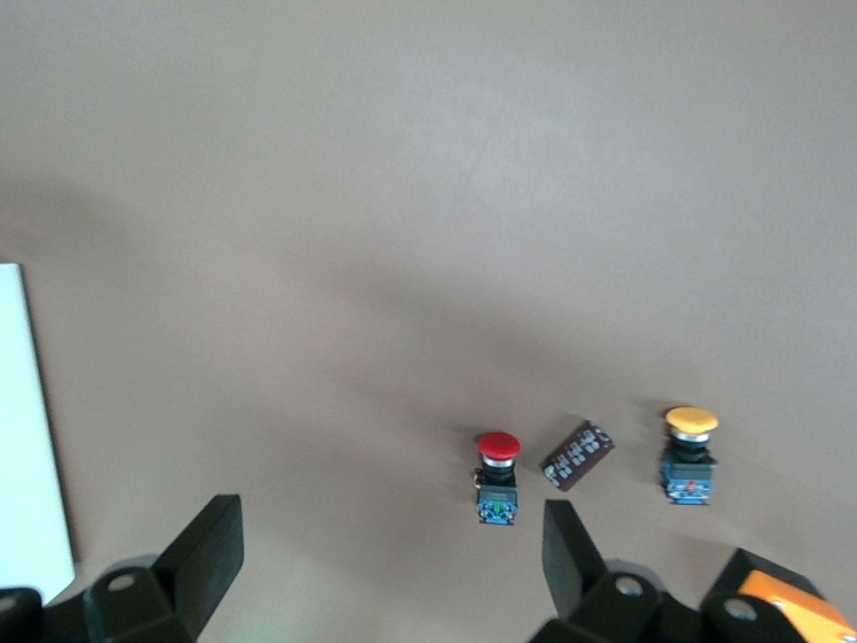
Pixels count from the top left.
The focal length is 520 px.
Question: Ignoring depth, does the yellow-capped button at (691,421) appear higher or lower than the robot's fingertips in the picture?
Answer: higher

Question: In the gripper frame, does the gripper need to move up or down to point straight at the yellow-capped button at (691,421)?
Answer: down

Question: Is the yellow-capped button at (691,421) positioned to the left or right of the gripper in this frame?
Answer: right

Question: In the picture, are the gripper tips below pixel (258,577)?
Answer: no

